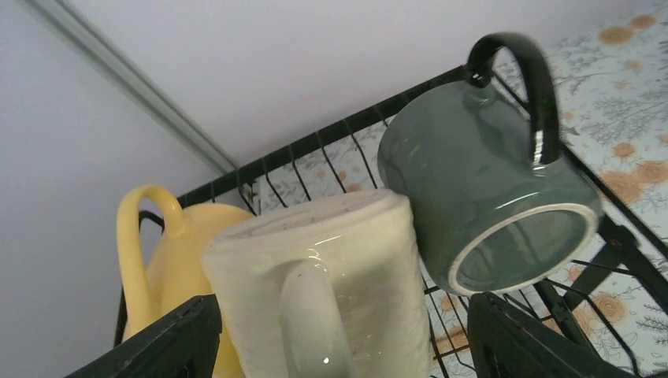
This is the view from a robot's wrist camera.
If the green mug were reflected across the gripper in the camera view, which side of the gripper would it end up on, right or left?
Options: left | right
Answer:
left
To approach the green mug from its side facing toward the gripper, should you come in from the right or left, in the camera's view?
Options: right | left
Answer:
left
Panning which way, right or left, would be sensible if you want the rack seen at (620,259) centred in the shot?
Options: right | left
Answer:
right
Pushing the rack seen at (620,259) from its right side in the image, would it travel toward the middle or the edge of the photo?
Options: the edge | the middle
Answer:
the middle
